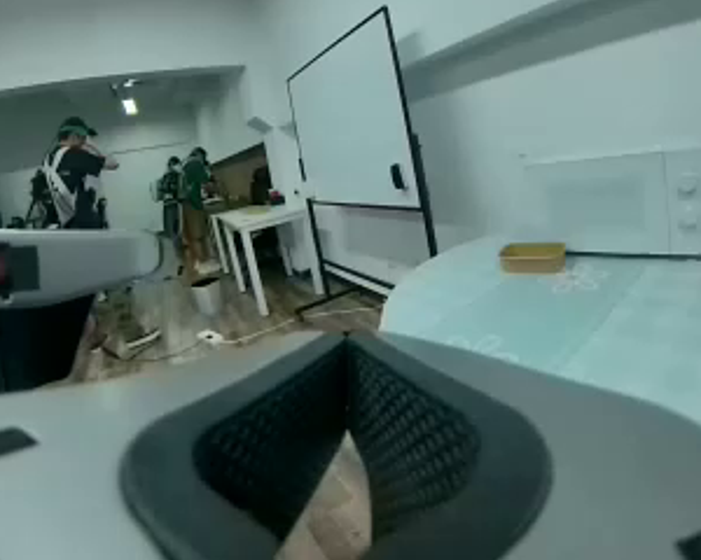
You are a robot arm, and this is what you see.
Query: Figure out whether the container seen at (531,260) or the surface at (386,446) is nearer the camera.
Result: the surface at (386,446)
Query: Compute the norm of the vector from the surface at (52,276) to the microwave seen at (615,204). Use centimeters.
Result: 96.0 centimetres
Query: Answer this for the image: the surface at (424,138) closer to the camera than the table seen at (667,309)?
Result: no
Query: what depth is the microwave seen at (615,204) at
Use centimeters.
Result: 70.6 centimetres
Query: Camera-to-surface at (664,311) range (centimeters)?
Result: 53.1 centimetres
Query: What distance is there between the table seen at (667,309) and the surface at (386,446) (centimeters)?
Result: 70.7 centimetres
